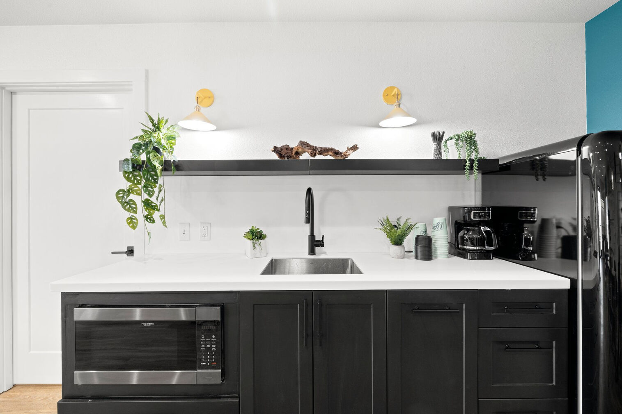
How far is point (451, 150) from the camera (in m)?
1.986
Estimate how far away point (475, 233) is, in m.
1.725
